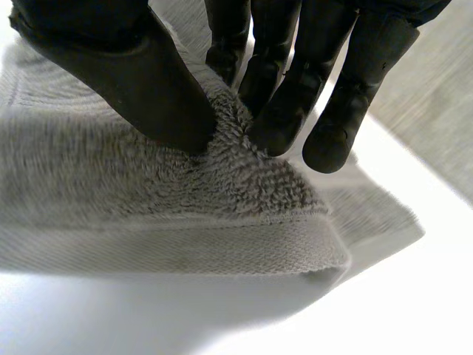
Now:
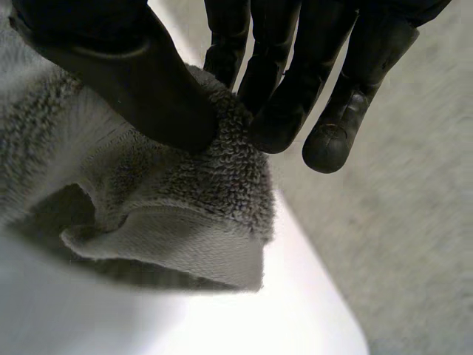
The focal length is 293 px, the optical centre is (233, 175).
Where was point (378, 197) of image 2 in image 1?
out of view
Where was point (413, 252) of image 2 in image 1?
out of view
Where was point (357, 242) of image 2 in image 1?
out of view
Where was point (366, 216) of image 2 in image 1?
out of view
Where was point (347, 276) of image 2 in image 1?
out of view
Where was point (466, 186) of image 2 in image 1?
out of view
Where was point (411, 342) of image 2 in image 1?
out of view
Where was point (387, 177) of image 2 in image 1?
out of view
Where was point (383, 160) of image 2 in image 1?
out of view
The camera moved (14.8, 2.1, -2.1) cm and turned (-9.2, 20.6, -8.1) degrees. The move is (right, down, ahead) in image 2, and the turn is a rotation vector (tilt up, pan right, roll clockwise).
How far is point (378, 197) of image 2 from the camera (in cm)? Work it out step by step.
Match in image 1: out of view, so can't triangulate
Depth by eye ≈ 58.7 cm
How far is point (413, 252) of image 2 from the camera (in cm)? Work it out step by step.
Match in image 1: out of view, so can't triangulate
Depth by eye ≈ 56.6 cm
